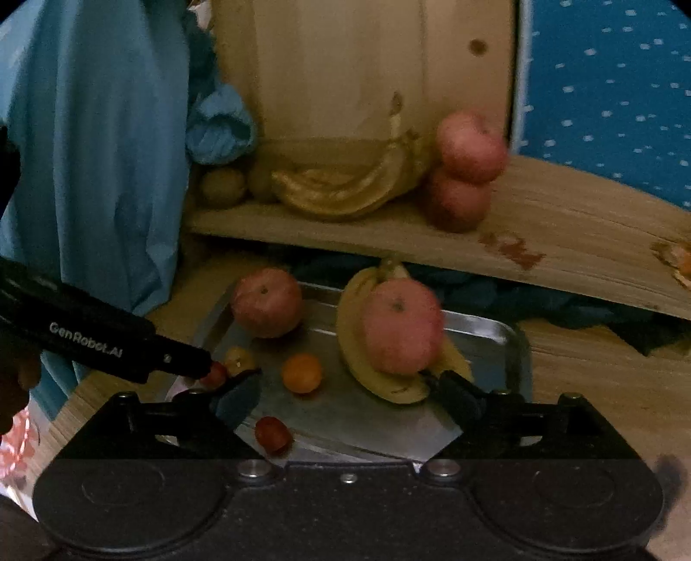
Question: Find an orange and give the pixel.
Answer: (x=301, y=373)

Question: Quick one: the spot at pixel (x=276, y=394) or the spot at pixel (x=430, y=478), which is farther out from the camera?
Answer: the spot at pixel (x=276, y=394)

